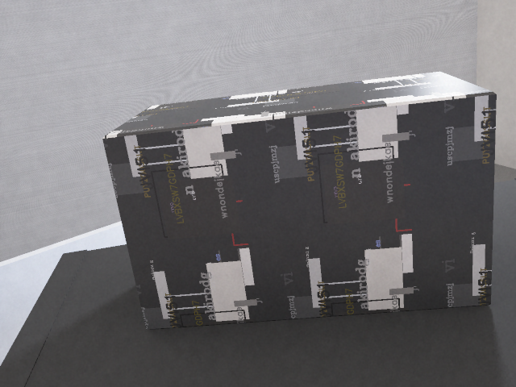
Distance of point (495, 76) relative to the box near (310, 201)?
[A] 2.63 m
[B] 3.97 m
B

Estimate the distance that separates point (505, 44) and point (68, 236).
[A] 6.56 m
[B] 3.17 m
B

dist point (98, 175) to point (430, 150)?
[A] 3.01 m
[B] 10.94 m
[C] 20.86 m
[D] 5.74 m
A

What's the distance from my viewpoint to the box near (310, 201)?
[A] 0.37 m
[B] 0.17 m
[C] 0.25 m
B

